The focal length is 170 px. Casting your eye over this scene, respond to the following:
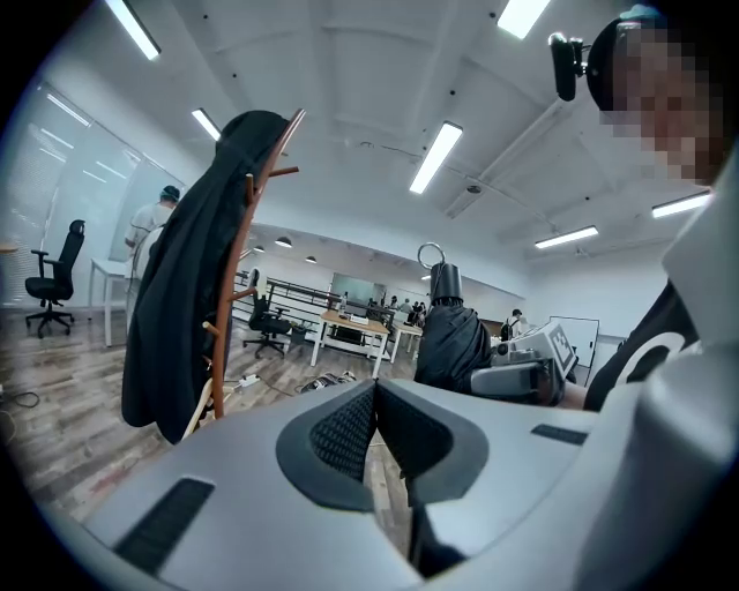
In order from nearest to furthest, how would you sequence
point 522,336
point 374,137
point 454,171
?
1. point 522,336
2. point 454,171
3. point 374,137

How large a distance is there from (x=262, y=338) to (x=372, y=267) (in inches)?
126.48

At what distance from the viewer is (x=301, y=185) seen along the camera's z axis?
323.9 cm

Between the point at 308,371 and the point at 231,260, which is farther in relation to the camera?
the point at 308,371

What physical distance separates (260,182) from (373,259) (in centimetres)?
432.3

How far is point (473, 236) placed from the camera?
361.8cm

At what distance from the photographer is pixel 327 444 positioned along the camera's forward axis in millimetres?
62

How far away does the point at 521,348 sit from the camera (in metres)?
0.188

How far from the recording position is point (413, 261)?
3.575 meters

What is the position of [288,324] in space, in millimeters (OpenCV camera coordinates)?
(-1281, 482, 2509)

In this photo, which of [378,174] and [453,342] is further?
[378,174]

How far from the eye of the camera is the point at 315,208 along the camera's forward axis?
3.317 m

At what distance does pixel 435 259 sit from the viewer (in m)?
3.559

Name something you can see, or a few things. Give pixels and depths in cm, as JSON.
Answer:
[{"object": "coat rack", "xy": [229, 284], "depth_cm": 41.8}, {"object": "umbrella", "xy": [453, 335], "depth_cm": 16.0}]

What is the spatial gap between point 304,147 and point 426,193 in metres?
2.576

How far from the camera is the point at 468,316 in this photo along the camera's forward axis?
0.169 metres

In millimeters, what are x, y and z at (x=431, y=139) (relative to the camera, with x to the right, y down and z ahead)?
(886, -2298, 2008)

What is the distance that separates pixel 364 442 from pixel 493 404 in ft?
0.240
